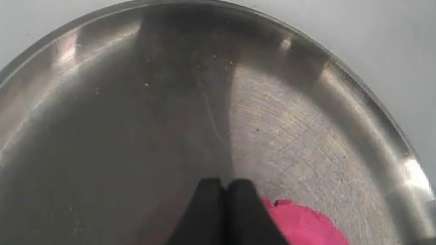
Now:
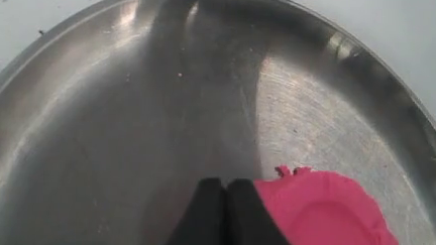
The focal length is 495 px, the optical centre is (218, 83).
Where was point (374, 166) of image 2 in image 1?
[334, 156]
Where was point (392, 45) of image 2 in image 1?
[348, 41]
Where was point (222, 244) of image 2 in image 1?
on the gripper
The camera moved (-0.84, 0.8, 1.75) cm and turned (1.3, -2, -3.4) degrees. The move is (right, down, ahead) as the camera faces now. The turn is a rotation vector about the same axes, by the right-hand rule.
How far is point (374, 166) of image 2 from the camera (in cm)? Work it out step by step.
Same point in image 1: (334, 156)
Lens distortion: small
With the camera's turn undone = (334, 156) rotated by (-1.3, 2, 3.4) degrees = (348, 176)
Shift in x = 348 − 374 = -26 px
Pixels from centre = 348 − 218 = 130 px
Depth = (focal length × move right − pixels from centre × move ahead) / shift = (495 × (-0.84) − 130 × 1.75) / (-26) = (-415.8 − 227.5) / (-26) = -643.3 / (-26) = 24.7 cm
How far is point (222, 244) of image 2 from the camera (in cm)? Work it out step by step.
Same point in image 1: it moves with the camera, so can't triangulate
Depth by eye ≈ 8.9 cm
